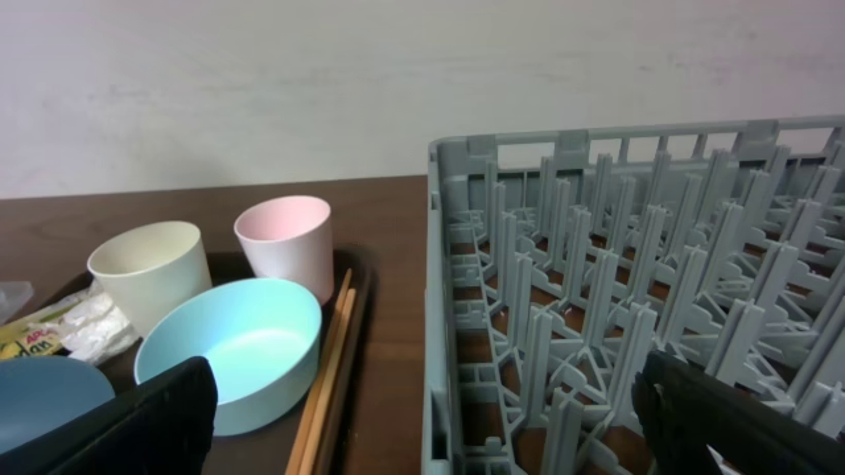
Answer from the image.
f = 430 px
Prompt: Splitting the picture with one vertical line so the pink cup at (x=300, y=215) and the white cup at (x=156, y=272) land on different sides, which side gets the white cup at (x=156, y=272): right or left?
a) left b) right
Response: a) left

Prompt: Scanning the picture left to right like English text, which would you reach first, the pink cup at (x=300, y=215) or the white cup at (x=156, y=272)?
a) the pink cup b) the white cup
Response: b) the white cup

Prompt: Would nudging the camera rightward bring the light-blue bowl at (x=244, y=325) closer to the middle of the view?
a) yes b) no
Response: b) no

